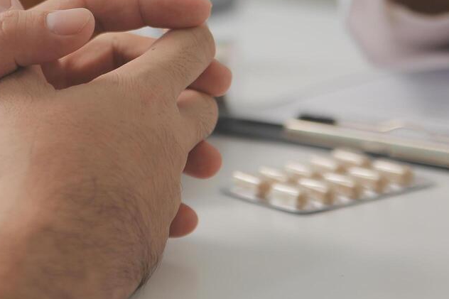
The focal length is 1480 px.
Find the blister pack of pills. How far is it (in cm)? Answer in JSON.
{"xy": [326, 182], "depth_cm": 59.9}
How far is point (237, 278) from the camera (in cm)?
53.5
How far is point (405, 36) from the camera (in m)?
0.750
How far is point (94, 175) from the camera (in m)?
0.505
